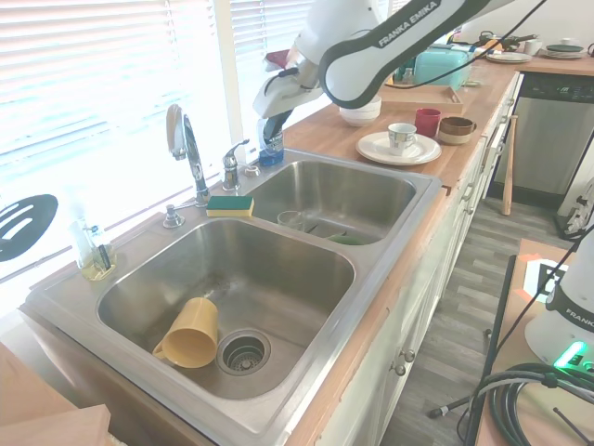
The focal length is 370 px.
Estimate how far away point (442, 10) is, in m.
0.473
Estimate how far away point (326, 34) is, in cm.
60.7
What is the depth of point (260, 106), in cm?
67.7
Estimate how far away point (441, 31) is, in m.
0.485
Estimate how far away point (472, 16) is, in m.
0.481
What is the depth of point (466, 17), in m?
0.473
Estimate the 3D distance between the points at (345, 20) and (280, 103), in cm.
18.0
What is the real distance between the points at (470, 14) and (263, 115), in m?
0.362
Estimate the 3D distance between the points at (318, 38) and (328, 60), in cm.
8.8
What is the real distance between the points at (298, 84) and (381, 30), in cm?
21.2
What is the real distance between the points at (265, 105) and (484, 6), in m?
0.363
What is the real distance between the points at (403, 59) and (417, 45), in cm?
2.5
